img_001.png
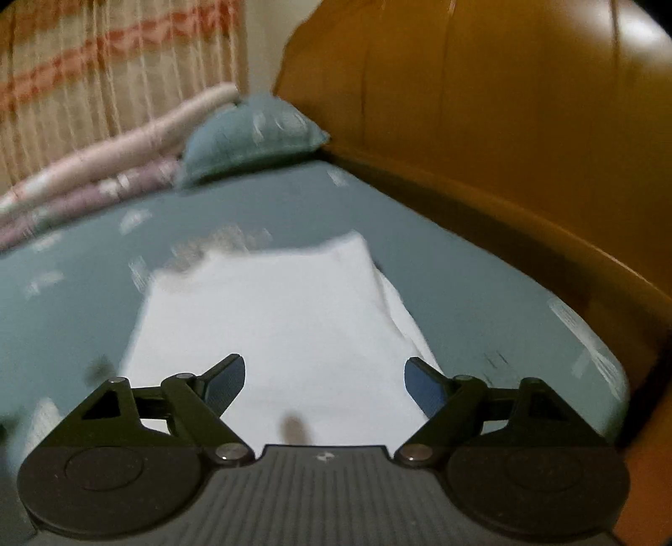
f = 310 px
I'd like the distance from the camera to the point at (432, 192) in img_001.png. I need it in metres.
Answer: around 0.417 meters
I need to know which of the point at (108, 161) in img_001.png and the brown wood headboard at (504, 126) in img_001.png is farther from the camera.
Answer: the point at (108, 161) in img_001.png
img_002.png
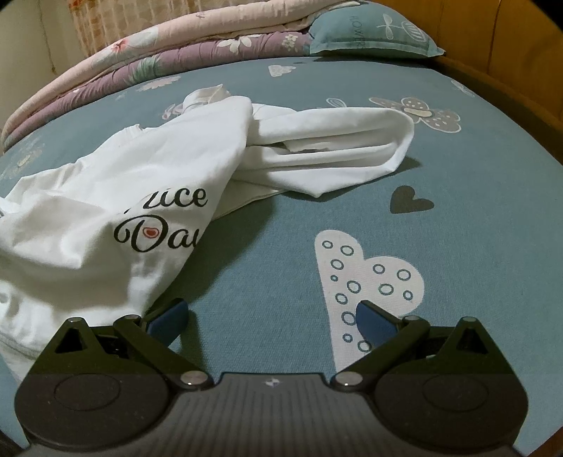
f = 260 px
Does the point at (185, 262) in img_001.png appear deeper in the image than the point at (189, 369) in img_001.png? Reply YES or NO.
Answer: YES
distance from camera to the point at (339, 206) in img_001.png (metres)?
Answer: around 0.525 meters
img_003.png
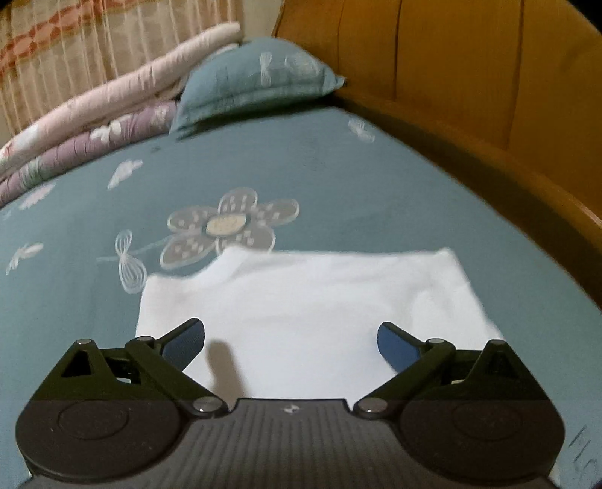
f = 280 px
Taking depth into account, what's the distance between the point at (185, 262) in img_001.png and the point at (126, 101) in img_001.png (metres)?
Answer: around 2.389 meters
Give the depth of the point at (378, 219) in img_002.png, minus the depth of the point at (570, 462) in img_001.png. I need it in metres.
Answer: 0.143 meters
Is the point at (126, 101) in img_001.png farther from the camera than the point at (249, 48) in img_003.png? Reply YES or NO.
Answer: YES
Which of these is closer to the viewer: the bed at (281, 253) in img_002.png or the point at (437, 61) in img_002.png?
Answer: the bed at (281, 253) in img_002.png
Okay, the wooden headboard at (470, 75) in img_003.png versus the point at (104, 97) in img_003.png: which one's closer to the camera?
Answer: the wooden headboard at (470, 75) in img_003.png
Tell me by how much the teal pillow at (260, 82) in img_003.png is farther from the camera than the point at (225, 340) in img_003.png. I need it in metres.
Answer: around 0.414 meters
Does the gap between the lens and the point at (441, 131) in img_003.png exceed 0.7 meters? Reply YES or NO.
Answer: NO
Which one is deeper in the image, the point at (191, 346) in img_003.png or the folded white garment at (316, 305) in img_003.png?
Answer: the folded white garment at (316, 305) in img_003.png
